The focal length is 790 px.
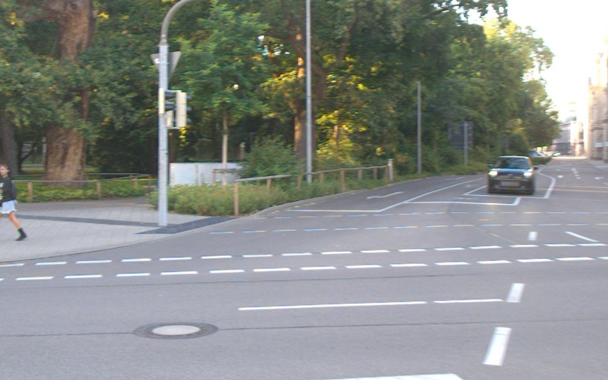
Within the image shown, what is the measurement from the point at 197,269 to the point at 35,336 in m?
4.94

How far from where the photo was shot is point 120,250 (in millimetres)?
15084

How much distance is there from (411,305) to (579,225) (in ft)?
35.8

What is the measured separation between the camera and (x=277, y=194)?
24013mm

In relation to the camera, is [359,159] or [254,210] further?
[359,159]

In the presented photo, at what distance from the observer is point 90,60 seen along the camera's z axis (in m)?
30.3

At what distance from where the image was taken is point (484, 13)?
34.5 meters

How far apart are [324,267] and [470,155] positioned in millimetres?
56932

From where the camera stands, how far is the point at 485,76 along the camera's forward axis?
2629 inches

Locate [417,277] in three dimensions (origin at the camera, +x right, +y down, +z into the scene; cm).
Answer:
(155, 115, 1090)

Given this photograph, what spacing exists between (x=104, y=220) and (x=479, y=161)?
2015 inches

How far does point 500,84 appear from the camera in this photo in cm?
6646

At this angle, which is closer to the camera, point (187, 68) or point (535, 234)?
point (535, 234)

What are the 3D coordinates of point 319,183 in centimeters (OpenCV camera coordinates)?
(60, -23, 3032)

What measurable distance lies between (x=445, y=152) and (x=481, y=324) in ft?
172

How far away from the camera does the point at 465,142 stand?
61.2m

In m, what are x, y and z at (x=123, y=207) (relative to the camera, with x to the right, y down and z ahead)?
(-5.97, 0.57, 25.98)

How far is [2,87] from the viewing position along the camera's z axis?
82.2 ft

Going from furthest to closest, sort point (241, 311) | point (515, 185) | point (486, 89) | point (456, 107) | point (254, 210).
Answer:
1. point (486, 89)
2. point (456, 107)
3. point (515, 185)
4. point (254, 210)
5. point (241, 311)

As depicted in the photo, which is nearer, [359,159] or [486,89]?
[359,159]

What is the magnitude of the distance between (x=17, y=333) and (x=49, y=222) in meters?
13.4

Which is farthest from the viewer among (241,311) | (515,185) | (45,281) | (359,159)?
(359,159)

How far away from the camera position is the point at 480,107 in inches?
2513
